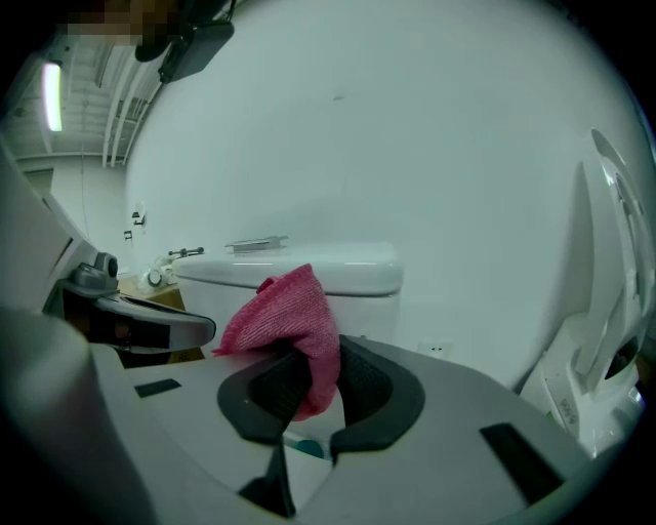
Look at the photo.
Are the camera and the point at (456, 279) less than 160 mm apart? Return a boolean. False
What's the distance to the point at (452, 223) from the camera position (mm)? Roughly 244 mm from the viewpoint.
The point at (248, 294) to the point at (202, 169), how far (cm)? Straight line: 62.9 cm.
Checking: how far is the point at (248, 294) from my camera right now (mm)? I'd estimate 143 mm.
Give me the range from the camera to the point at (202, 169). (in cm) About 44.5 cm.
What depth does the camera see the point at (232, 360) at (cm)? Maybe 6.4 cm.
